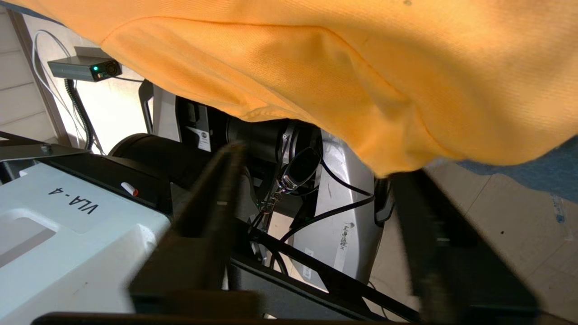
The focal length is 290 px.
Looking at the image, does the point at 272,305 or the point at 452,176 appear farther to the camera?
the point at 452,176

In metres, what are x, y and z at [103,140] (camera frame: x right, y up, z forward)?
(-0.806, 0.100, 1.246)

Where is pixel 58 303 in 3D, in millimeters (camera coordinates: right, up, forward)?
(-170, -102, 211)

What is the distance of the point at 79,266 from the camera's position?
218 mm

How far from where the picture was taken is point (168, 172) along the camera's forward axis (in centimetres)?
33.7

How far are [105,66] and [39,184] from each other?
2.561 feet

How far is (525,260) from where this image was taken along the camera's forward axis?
0.706m

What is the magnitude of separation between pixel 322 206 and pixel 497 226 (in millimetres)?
474

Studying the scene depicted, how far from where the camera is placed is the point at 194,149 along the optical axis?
40.0 cm

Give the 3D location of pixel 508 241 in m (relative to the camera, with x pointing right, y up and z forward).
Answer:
(0.539, -0.193, 0.707)

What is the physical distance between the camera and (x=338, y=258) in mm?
610

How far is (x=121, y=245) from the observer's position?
0.247m

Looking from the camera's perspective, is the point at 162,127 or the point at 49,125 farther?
the point at 49,125

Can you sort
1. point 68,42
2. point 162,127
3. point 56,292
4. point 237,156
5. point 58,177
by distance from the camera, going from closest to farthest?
point 237,156
point 56,292
point 58,177
point 162,127
point 68,42

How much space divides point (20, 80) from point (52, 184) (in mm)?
1192

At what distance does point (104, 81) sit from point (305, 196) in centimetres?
88.5

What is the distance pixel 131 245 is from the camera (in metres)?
0.256

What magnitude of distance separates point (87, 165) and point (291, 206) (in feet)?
1.331

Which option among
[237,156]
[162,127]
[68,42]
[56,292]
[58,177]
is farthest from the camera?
[68,42]

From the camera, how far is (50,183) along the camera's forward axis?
29.5 centimetres

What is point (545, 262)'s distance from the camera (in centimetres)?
68.3

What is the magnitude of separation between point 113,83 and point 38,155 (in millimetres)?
797

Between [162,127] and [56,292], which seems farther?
[162,127]
